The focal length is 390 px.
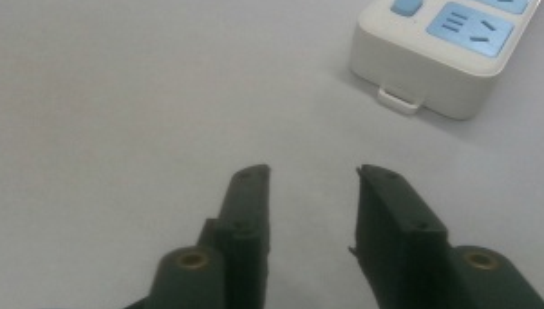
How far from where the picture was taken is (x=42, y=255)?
0.142 m

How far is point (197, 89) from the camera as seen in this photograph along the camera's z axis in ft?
0.652

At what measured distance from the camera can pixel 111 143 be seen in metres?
0.175

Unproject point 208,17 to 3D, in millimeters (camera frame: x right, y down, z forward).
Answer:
(-38, -82, 237)

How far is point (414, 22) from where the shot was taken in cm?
18.9

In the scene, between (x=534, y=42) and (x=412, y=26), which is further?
(x=534, y=42)

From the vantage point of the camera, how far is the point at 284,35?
0.229 meters

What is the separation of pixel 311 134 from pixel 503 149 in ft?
0.294

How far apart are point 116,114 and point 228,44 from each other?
74 mm

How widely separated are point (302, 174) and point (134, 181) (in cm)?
7.0

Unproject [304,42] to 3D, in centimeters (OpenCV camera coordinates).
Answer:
(1.9, -6.3, 22.6)

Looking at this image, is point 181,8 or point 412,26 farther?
point 181,8

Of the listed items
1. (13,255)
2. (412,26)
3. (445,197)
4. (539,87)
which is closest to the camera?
(13,255)

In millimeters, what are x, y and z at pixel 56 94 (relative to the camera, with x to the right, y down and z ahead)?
(-105, -29, 193)

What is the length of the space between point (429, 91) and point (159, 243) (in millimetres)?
137

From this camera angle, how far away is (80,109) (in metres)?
0.187

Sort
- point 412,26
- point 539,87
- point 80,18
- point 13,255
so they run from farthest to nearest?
1. point 80,18
2. point 539,87
3. point 412,26
4. point 13,255

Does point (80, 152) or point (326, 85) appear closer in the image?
point (80, 152)

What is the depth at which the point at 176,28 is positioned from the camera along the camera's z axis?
9.07 inches

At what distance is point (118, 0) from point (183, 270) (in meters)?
0.226

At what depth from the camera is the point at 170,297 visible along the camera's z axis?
61 mm

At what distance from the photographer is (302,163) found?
17.2cm

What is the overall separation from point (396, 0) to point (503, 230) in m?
0.119
